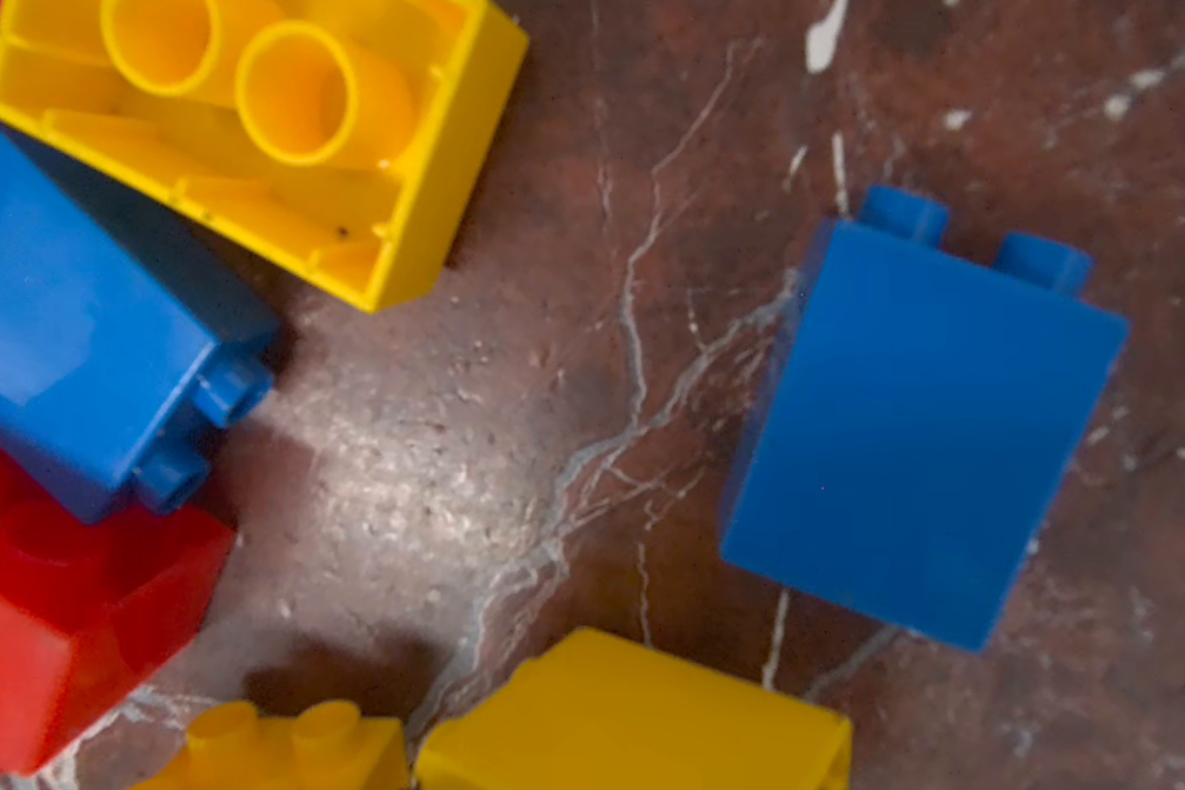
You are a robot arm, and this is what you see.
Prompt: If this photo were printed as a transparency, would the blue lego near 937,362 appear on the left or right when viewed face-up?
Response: Right.

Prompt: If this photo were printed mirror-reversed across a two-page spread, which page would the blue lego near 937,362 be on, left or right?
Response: Left.

